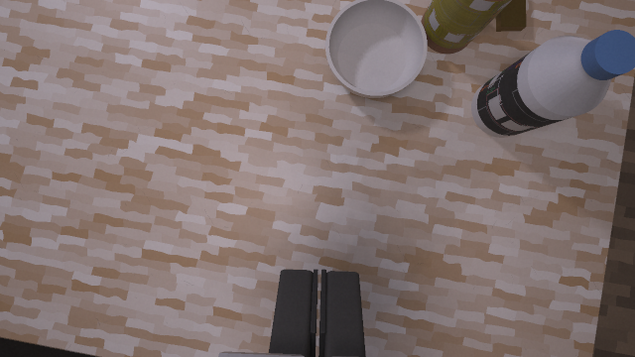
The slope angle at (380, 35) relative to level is 0 degrees.
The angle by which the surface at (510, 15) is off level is 0 degrees.
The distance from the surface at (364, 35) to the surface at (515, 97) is 172 millimetres.
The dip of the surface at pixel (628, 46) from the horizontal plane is 0 degrees.
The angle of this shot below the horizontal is 87 degrees.
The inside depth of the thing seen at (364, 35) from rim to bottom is 30 millimetres.
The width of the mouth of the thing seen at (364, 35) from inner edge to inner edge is 95 millimetres.
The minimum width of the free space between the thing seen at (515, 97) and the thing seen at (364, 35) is 67 millimetres.
